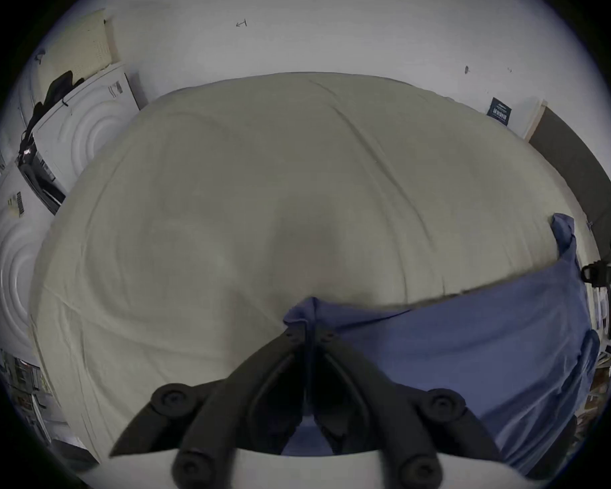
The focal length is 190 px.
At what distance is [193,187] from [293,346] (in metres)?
0.181

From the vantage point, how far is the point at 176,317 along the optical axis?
0.364 ft

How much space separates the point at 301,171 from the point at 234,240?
92 millimetres

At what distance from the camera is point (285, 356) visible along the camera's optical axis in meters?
0.074

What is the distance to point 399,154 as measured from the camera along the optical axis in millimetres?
193

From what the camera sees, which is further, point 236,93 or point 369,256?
point 236,93

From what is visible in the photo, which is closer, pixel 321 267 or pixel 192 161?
pixel 321 267

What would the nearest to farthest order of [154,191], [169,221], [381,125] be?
[169,221] < [154,191] < [381,125]

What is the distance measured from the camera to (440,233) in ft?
0.450

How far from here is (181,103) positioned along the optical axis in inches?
15.17

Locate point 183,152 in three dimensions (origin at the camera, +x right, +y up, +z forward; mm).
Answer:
(-175, 131, 213)

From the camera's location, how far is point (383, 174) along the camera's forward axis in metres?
0.172

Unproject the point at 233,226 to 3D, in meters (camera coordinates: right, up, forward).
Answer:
(-0.058, 0.014, 0.145)

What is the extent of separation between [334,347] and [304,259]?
64 millimetres

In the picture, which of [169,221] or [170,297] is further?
[169,221]

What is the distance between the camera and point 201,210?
15.6 cm

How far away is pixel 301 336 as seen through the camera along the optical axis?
8.8 cm

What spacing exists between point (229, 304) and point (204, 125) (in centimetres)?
30.7

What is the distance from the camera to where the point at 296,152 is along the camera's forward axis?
0.628 feet

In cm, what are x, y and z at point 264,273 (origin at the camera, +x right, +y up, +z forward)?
(-2.8, -2.0, 12.5)

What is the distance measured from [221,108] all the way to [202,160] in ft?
0.659

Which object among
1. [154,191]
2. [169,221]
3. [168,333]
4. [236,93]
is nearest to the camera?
[168,333]

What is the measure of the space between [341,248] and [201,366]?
127mm
